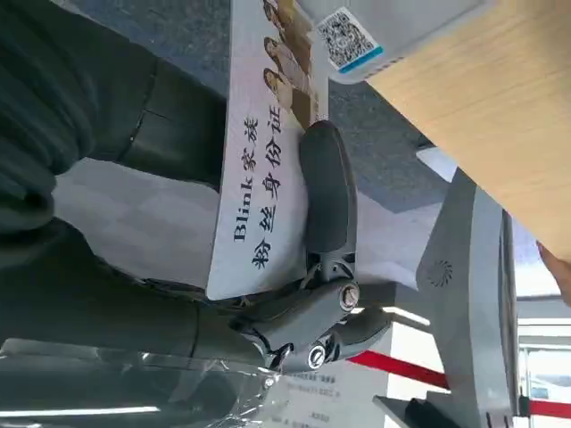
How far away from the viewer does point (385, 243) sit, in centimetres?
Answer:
That's 251.5 cm.
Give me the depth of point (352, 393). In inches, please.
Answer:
125.3 in, roughly.
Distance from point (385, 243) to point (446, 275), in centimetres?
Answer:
roughly 131.8 cm
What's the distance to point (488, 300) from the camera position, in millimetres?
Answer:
Looks like 1186 mm.
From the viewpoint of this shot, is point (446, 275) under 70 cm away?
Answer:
no
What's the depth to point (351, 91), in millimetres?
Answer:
1312 mm.
